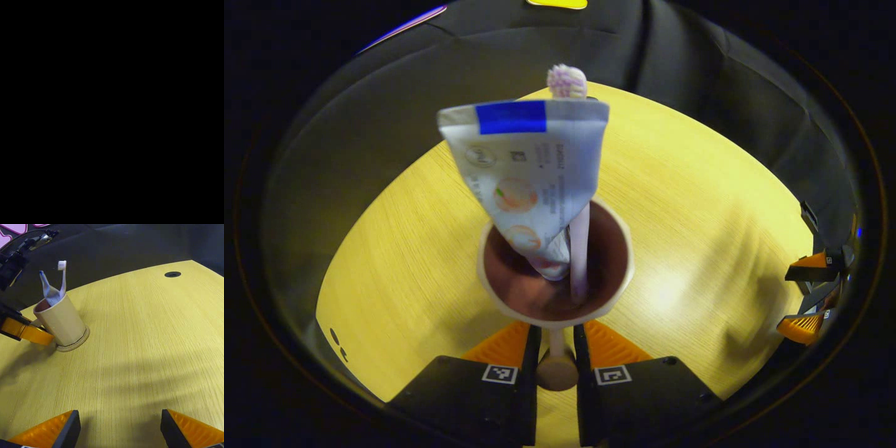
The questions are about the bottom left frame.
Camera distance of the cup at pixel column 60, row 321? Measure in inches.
Somewhere near 11.9 inches.

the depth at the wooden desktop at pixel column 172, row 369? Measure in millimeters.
It's 218 millimeters away.

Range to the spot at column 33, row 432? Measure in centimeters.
I'd estimate 9.4 centimeters.

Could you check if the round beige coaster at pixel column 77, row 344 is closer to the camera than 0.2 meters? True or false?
false

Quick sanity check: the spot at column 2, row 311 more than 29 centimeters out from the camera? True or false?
false

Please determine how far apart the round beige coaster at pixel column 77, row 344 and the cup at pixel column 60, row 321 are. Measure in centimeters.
Close to 6.7 centimeters.

